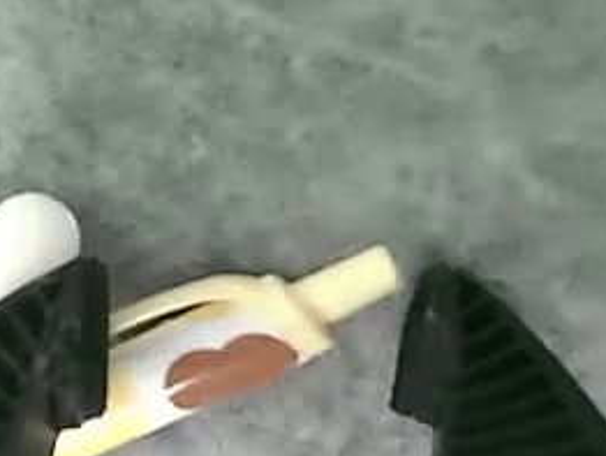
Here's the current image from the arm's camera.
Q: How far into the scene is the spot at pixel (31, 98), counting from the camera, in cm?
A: about 11.7 cm
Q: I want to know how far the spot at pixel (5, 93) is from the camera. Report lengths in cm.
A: about 11.7 cm
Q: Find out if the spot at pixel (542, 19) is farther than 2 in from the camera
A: yes
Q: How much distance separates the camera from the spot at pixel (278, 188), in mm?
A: about 121 mm
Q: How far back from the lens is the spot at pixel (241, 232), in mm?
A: about 122 mm
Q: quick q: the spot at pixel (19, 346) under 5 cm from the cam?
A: no
